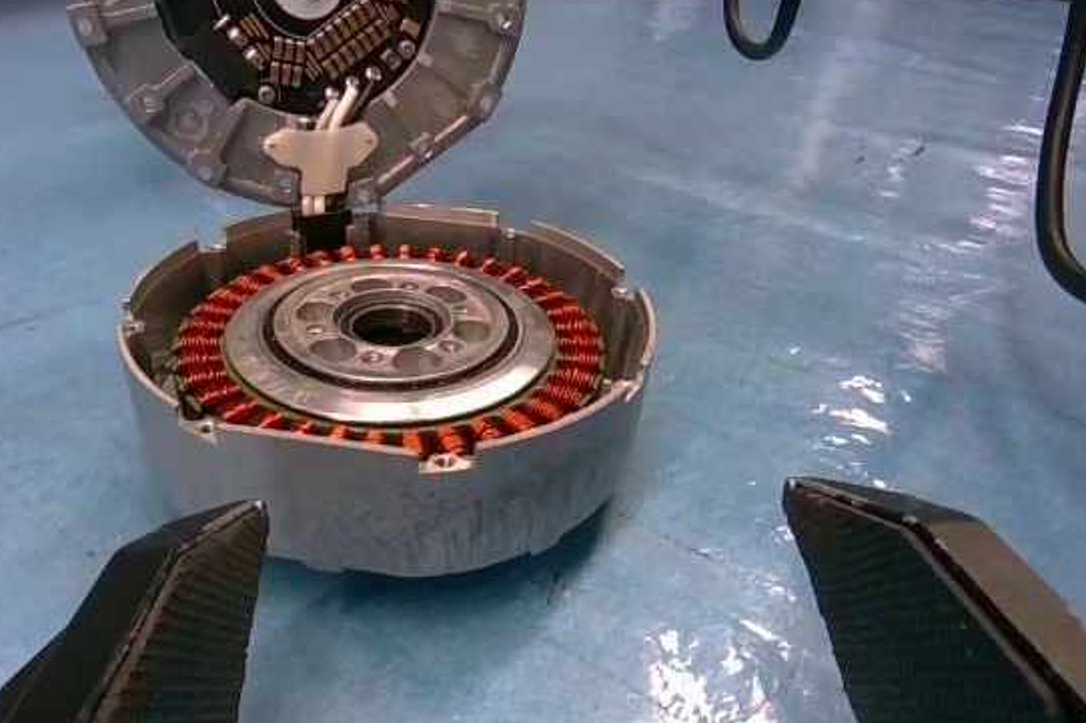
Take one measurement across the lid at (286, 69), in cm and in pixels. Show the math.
Real size ≈ 8.0 cm
Endpoints: (97, 69), (507, 69)
Apparent size = 507 - 97 = 410 px
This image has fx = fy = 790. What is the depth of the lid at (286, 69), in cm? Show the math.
Distance = focal length * real size / apparent size = 790 * 8.0 / 410 = 15.4 cm
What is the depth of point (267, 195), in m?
0.16
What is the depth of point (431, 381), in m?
0.13
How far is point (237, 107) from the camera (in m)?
0.15
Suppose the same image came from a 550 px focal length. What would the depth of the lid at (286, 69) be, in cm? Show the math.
Distance = focal length * real size / apparent size = 550 * 8.0 / 410 = 10.7 cm
